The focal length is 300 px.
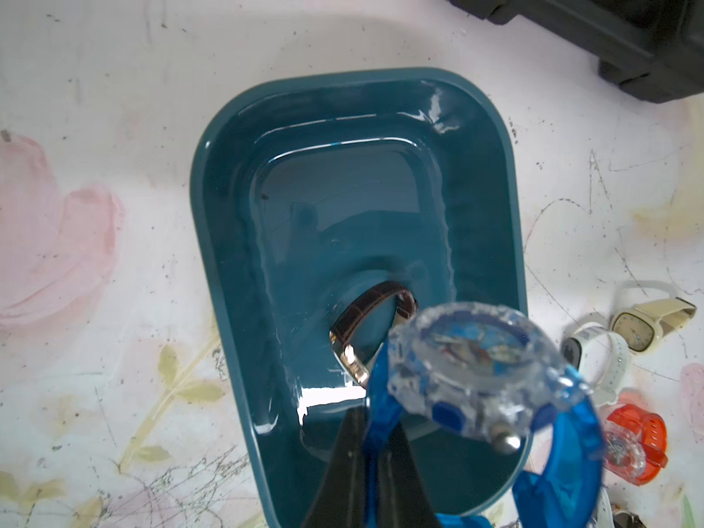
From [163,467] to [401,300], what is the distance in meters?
0.20

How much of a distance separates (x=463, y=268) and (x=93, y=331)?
0.25 meters

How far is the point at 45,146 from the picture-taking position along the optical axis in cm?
17.8

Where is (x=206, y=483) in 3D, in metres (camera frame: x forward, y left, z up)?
(0.220, 0.102, -0.146)

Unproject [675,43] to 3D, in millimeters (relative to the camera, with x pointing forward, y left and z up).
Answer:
(174, -208, 132)

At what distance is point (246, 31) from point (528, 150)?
0.22 m

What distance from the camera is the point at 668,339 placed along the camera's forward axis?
278mm

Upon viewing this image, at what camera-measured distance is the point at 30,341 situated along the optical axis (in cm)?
19.1

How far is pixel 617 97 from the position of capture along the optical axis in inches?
9.13

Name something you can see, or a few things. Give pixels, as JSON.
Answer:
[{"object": "blue watch", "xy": [468, 361]}]

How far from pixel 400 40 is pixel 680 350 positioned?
387 millimetres

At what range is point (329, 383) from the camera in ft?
0.73

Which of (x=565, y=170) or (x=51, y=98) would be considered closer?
(x=51, y=98)

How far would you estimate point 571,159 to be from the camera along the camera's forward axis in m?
0.23

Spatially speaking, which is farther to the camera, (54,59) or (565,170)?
(565,170)

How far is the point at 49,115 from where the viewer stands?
0.18m

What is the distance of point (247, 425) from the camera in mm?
151

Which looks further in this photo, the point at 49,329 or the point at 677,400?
the point at 677,400
